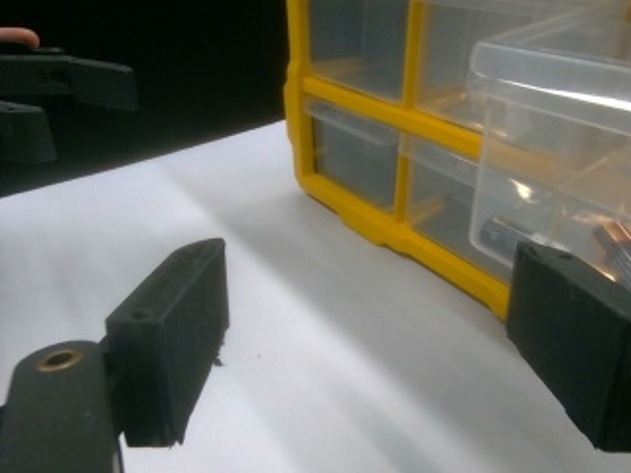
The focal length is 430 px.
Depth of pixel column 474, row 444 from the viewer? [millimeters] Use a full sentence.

From the viewpoint of this photo, pixel column 474, row 444 is 223 mm away.

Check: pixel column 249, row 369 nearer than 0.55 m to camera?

yes

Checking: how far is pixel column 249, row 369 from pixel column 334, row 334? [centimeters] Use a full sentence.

The distance from pixel column 249, row 369 to pixel column 334, row 334 is 6.0 cm.

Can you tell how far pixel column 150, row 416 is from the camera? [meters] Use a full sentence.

From where the picture was taken, pixel column 150, row 416 is about 0.070 m away.

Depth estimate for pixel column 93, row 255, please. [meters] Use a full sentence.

Pixel column 93, row 255 appears at a camera distance of 0.372 m.

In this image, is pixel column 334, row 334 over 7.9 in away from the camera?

yes

